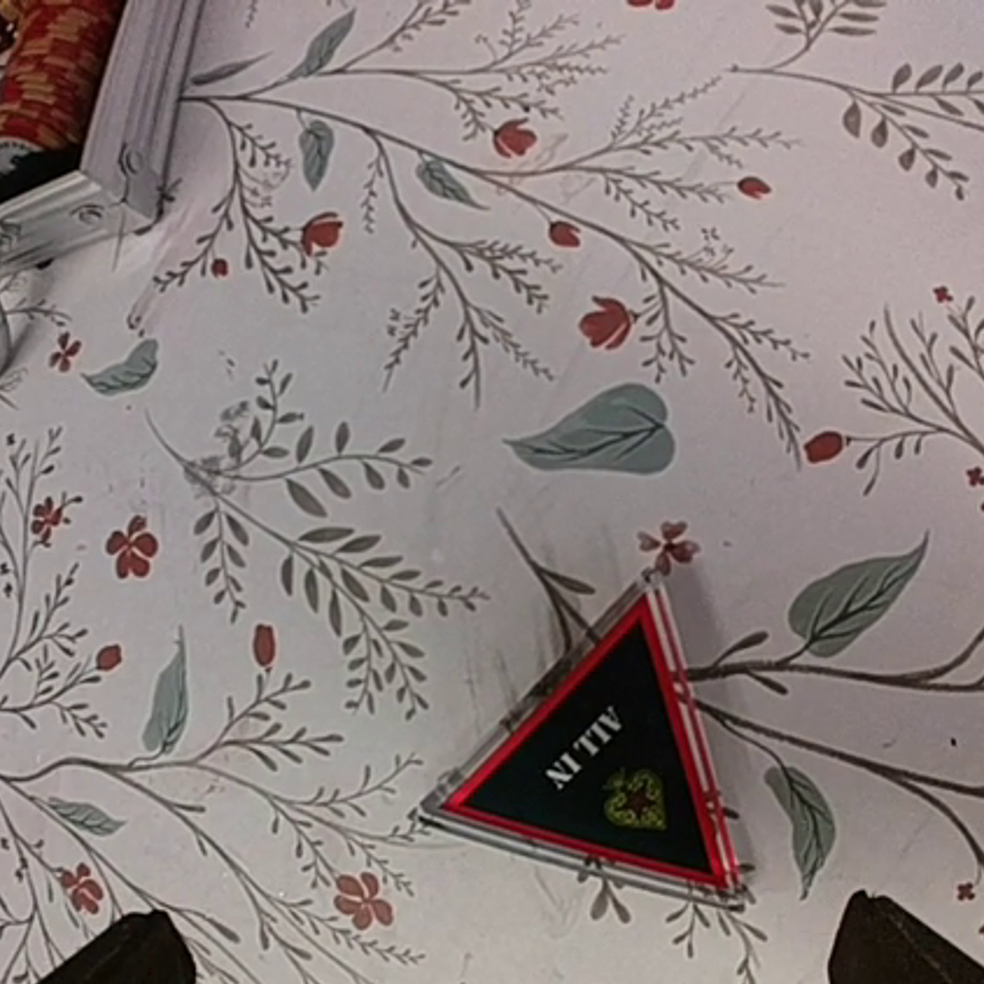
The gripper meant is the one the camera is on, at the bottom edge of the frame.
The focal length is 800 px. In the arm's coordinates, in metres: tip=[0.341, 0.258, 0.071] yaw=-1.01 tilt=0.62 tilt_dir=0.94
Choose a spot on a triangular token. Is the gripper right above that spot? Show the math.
Triangular token: pixel (598, 770)
Spot straight below the gripper: (582, 853)
Error right in the picture: about 0.003 m
Error up in the picture: about 0.017 m
Picture right, in the arm's axes = (cos(yaw), sin(yaw)) = (cos(-1.01), sin(-1.01)) = (0.532, -0.847)
Picture up, in the arm's axes = (-sin(yaw), cos(yaw)) = (0.847, 0.532)
Move = error right * picture right + error up * picture up = 0.003 * (0.532, -0.847) + 0.017 * (0.847, 0.532) = (0.016, 0.007) m
Target = tip + move = (0.341, 0.258) + (0.016, 0.007) = (0.357, 0.265) m
Length of the move = sqrt(0.016^2 + 0.007^2) = 0.017 m
Lined up (within 0.02 m)? 0.017 < 0.02, so yes
